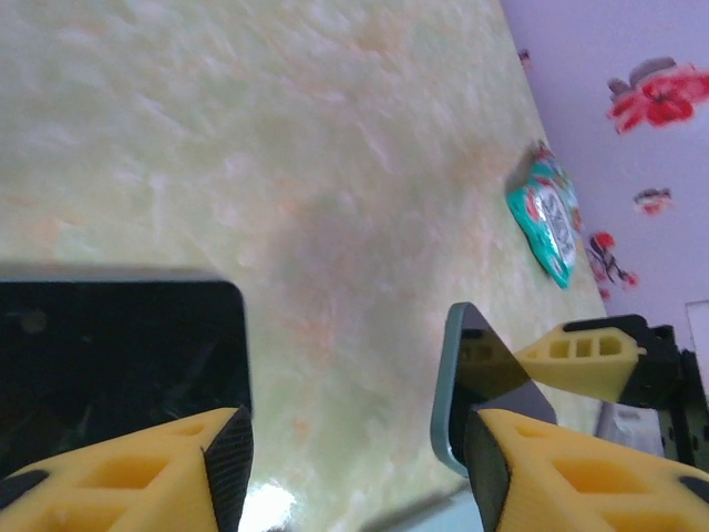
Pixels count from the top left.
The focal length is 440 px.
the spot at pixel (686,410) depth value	20.5 centimeters
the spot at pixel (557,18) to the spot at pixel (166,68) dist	56.5 centimeters
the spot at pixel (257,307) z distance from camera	21.5 centimeters
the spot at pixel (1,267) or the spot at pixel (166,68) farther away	The spot at pixel (166,68)
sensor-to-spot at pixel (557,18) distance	57.1 centimeters
